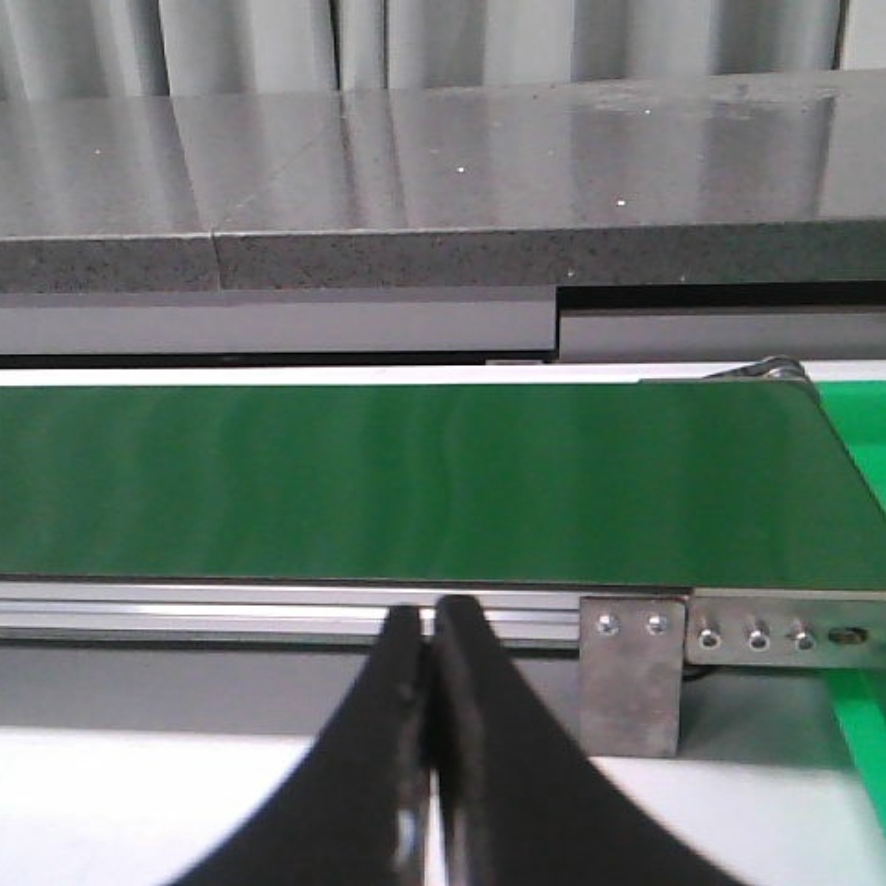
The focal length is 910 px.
Could you tell me whether the metal bracket would fit into a gap 50 mm wide? Answer: yes
